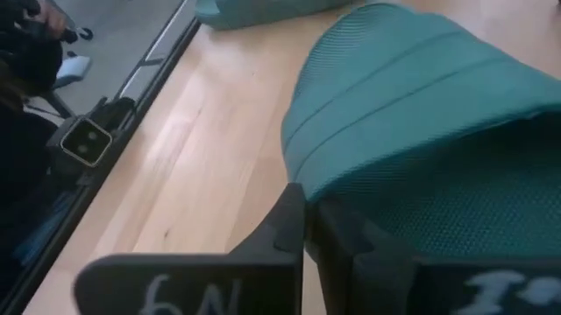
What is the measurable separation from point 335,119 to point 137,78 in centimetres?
222.0

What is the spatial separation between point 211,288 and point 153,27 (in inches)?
110.74

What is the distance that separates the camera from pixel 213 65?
0.383m

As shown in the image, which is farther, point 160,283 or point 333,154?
point 333,154

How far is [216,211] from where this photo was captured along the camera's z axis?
25.0 cm

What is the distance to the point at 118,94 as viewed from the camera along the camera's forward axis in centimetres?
196.2

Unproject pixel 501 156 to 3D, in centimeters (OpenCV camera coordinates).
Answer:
(9.0, 0.0, 11.6)

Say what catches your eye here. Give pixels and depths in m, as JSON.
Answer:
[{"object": "wide strap", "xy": [302, 178], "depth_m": 0.104}]

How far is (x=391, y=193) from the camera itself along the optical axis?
0.122 meters

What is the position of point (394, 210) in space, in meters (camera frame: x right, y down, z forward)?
(0.048, 0.023, 0.121)

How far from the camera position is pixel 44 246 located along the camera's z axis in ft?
0.956

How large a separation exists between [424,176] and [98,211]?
31.7 cm

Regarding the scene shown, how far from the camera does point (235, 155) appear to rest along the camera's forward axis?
0.279 metres

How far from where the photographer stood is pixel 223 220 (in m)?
0.242

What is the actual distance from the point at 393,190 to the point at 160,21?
9.138 feet

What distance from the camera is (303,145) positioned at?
0.113 meters

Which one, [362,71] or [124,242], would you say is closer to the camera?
[362,71]

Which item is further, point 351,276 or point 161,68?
point 161,68
